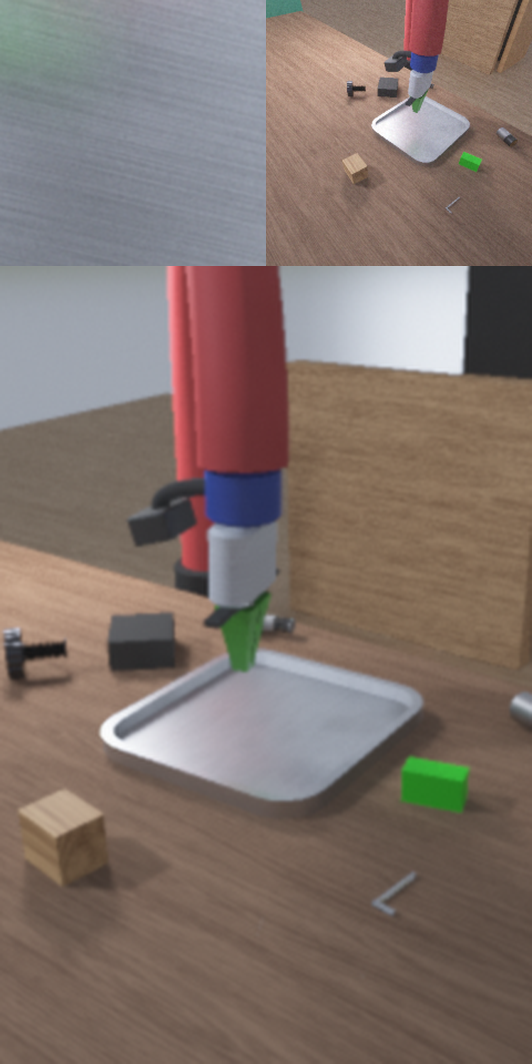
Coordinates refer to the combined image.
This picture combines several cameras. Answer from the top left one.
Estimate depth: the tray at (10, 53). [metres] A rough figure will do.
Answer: ~0.16m
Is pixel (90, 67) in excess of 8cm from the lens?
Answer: Yes
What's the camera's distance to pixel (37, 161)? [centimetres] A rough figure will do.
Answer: ~17cm
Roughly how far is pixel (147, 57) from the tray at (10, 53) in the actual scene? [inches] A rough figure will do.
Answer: ~1in
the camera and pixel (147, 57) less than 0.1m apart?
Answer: No
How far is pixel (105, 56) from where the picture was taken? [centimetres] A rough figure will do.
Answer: ~16cm
